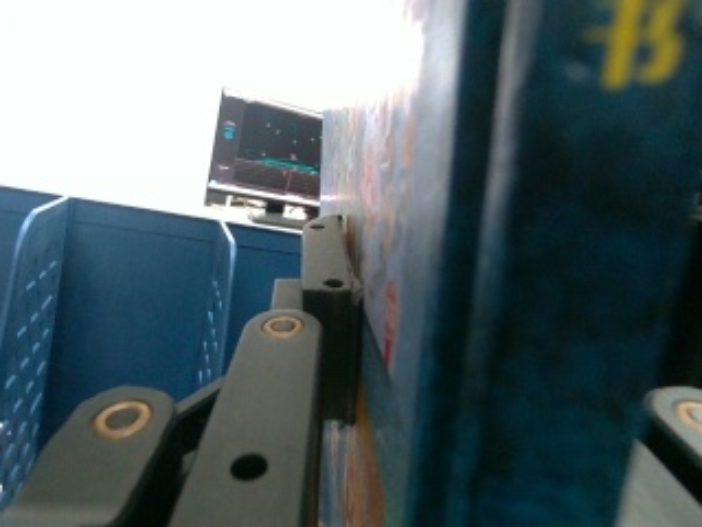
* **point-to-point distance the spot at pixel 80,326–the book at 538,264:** 28.7cm
